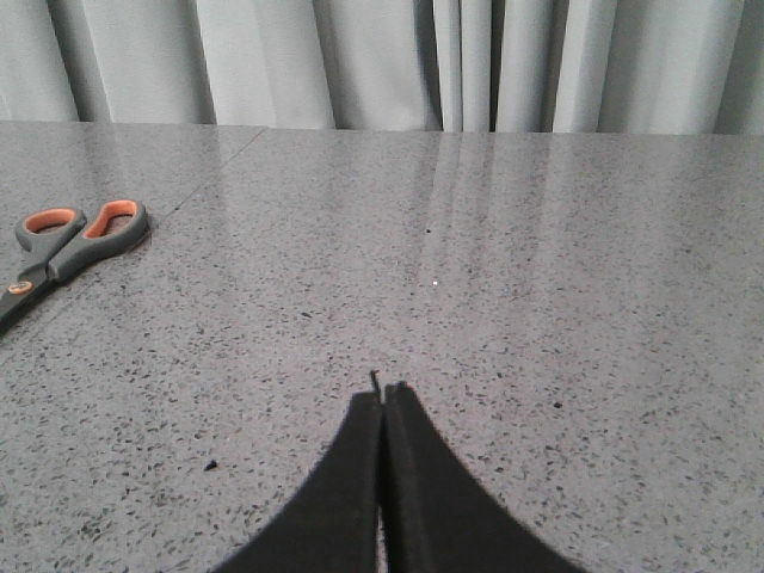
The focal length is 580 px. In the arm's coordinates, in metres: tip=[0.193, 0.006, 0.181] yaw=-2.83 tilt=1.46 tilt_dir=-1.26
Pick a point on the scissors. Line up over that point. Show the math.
Scissors: pixel (62, 247)
Spot straight below the gripper: below the image
Gap right in the image ≈ -0.189 m
Gap up in the image ≈ 0.229 m
Image right, in the arm's axes = (cos(yaw), sin(yaw)) = (cos(-2.83), sin(-2.83)) = (-0.952, -0.307)
Image up, in the arm's axes = (-sin(yaw), cos(yaw)) = (0.307, -0.952)
Move = gap right × image right + gap up × image up = -0.189 × (-0.952, -0.307) + 0.229 × (0.307, -0.952) = (0.250, -0.160) m
New position = tip + move = (0.193, 0.006) + (0.250, -0.160) = (0.443, -0.154) m
Distance to move = √(0.250² + (-0.160)²) = 0.297 m
Lined up before the move (within 0.02 m)? 0.297 ≥ 0.02, so no
